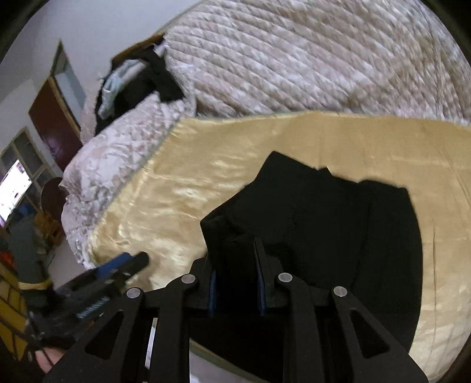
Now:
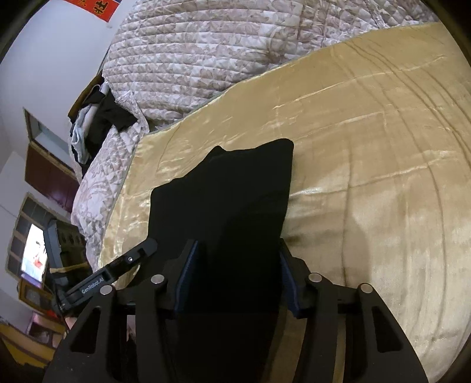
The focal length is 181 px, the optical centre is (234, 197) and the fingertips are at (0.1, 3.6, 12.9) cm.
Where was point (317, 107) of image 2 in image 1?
[407, 172]
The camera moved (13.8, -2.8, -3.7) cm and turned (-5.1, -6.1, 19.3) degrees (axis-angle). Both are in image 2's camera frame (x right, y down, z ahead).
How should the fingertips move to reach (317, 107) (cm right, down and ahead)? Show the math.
Same point in image 1: (407, 172)
Lens distortion: too large to triangulate
Depth ≈ 17.0 cm
Right of the camera ≈ 9.3 cm
Down from the camera ≈ -10.1 cm
Offset = (right, down, depth) - fingertips = (9.3, -10.1, 17.0) - (0.1, 3.6, 12.9) = (9.2, -13.7, 4.1) cm
Would closing now pinch that exact spot? no
